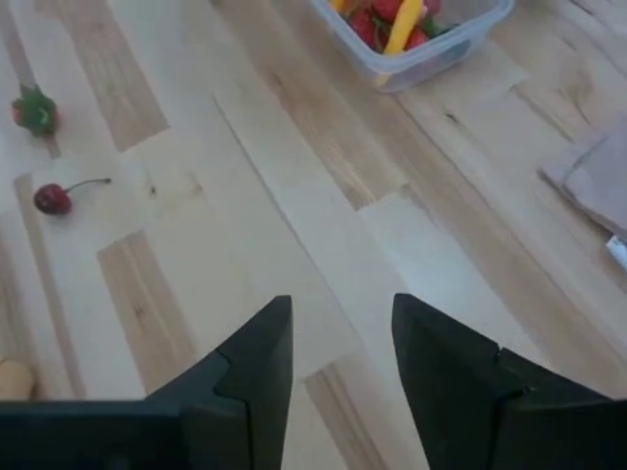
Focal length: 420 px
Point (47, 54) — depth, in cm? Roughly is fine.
40
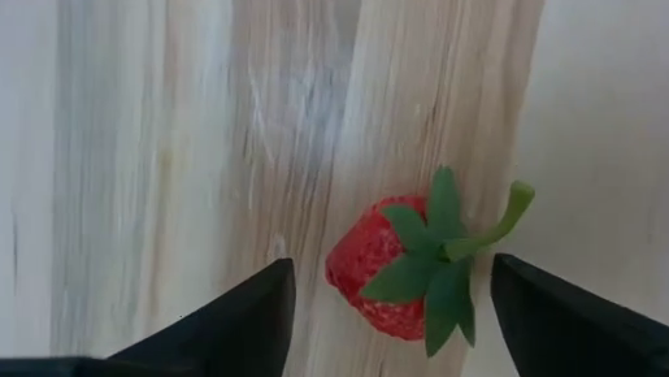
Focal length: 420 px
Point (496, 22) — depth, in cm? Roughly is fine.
10
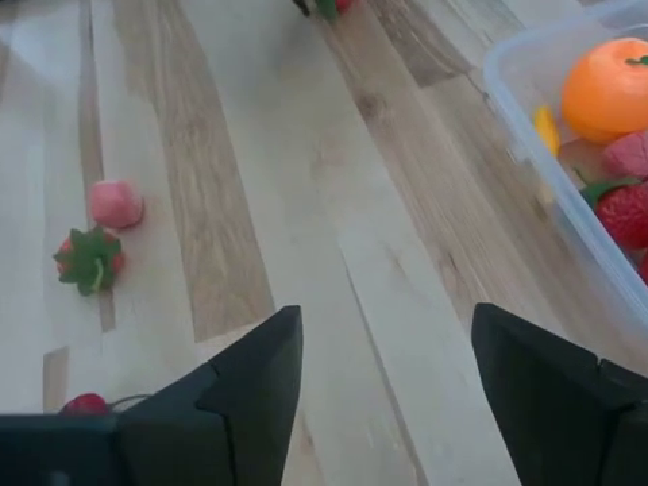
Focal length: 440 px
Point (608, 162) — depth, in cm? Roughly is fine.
22
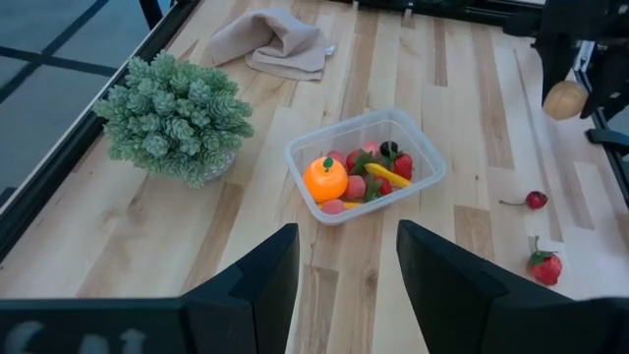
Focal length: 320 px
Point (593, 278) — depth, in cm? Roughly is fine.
36
